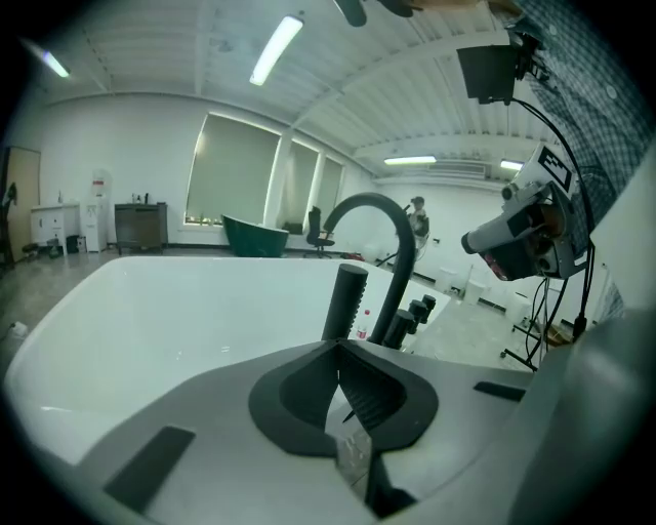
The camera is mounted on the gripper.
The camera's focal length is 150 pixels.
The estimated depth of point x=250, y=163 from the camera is 2.7m.
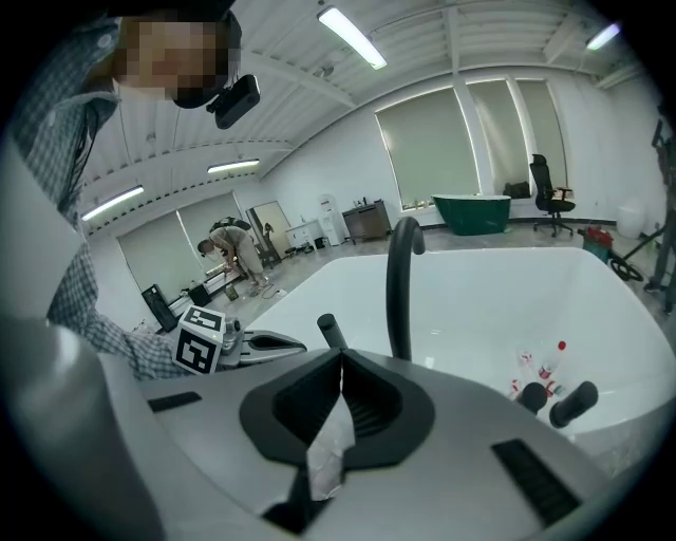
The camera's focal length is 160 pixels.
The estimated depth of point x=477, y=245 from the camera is 1.8m.
